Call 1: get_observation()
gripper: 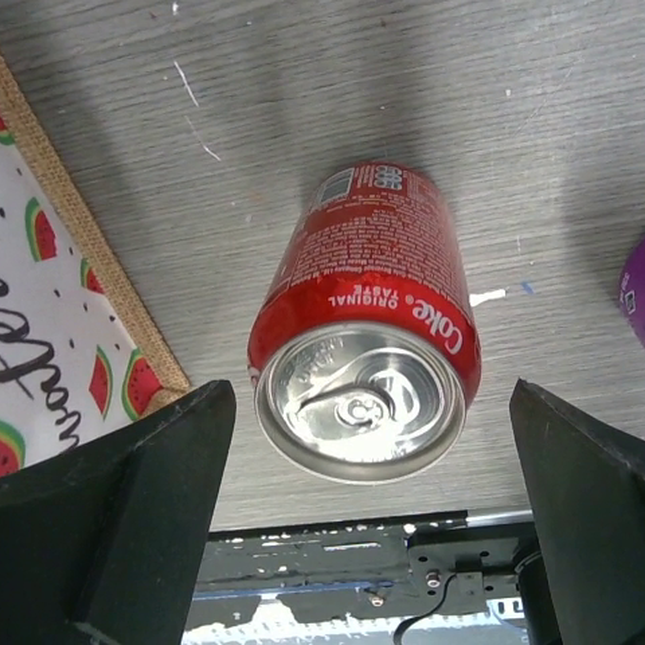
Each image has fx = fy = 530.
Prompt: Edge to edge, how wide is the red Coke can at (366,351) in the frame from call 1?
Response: ~2.4 inches

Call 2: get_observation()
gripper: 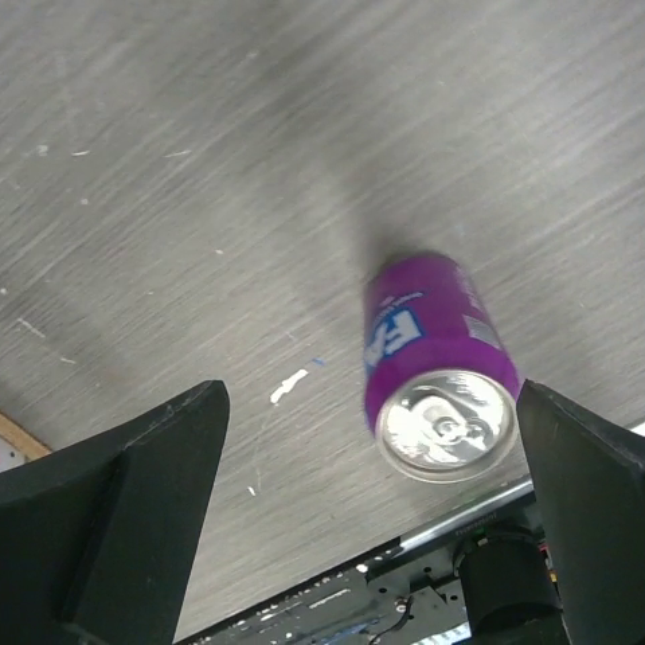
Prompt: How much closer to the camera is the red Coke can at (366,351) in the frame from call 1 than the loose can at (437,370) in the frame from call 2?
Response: 2.6 inches

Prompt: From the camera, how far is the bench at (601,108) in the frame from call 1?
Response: ~7.8 inches

